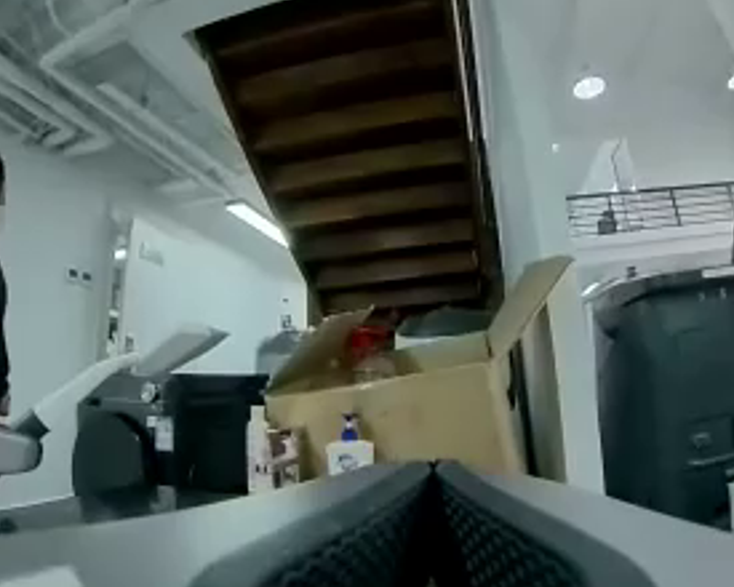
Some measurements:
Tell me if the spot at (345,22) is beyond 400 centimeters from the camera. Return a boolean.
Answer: False
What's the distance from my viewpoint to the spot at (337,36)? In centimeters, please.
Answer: 173.7 centimeters.
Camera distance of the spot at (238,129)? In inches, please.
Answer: 82.7 inches.
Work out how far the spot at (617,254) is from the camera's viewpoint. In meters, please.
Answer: 5.295 meters.
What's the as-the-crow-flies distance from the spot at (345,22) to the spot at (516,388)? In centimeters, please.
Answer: 187.2 centimeters.
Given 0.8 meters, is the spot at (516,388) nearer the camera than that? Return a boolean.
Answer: False
